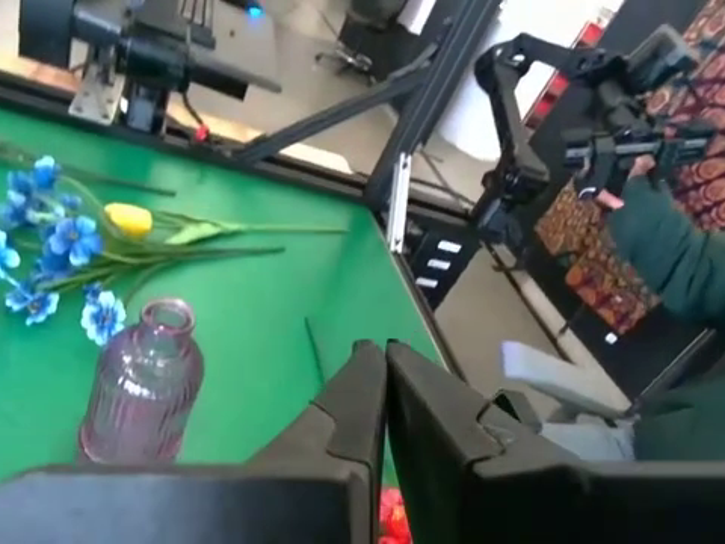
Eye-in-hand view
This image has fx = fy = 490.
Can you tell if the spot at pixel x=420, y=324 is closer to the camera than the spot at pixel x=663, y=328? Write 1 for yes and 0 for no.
1
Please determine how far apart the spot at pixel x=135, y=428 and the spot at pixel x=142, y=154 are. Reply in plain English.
That's roughly 18.0 in.
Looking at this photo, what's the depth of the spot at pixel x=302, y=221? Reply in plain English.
26.7 in from the camera.
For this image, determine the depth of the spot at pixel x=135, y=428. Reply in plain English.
Roughly 10.7 in.
